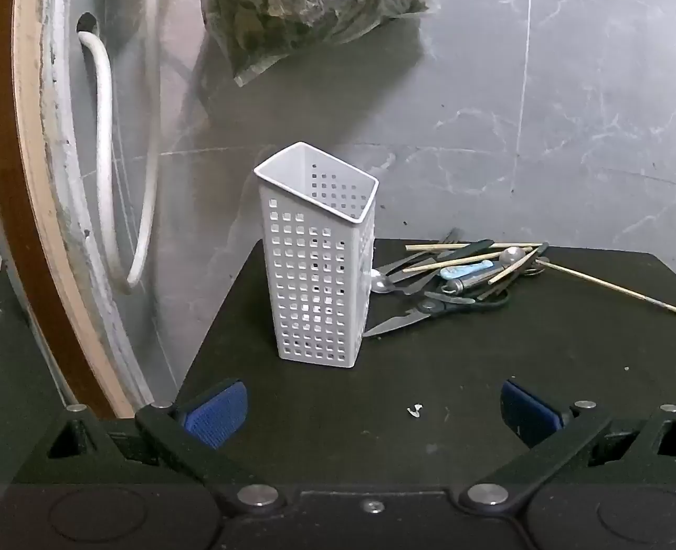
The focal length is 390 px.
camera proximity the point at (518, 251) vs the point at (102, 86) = point at (102, 86)
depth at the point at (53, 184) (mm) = 414
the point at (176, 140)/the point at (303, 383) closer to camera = point at (303, 383)
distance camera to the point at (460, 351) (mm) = 346
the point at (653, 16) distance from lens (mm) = 339
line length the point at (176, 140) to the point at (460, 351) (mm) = 476
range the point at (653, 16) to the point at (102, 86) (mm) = 761
